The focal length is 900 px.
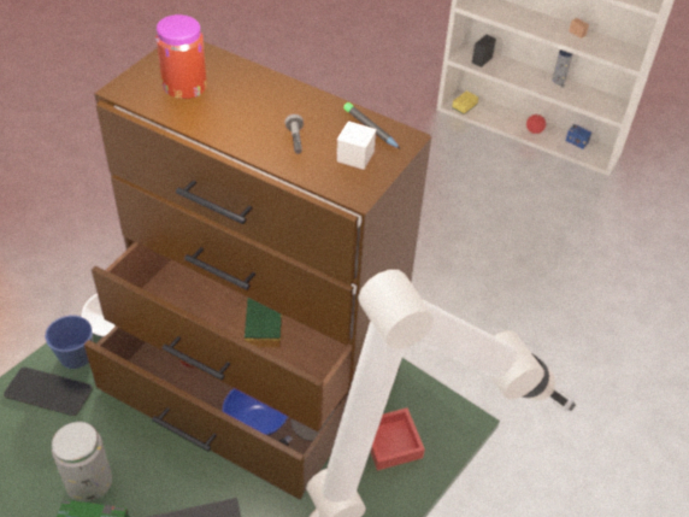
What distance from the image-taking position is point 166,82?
4.764 ft

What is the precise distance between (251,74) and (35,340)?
1.612 metres

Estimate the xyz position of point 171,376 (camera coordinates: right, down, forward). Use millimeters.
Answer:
(-348, 239, 1853)

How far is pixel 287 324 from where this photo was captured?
5.761 feet

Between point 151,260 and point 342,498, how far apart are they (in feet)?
2.032

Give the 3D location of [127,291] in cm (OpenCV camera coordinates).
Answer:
(-38.2, 5.8, 162.7)

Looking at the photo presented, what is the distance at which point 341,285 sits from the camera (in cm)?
143.5

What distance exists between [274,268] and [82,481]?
0.519 m

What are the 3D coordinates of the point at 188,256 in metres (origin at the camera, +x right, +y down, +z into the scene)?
(-0.263, -0.004, 1.555)

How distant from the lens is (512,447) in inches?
102.90

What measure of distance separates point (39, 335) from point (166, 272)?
3.848ft

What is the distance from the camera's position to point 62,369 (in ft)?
6.132

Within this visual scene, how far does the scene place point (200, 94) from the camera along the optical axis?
148.3cm

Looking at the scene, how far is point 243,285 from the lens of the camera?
4.976ft

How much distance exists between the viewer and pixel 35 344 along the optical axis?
2.813 m

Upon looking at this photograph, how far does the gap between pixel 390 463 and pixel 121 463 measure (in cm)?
50.7

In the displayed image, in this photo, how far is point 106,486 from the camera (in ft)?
5.485

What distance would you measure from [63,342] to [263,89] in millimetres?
740
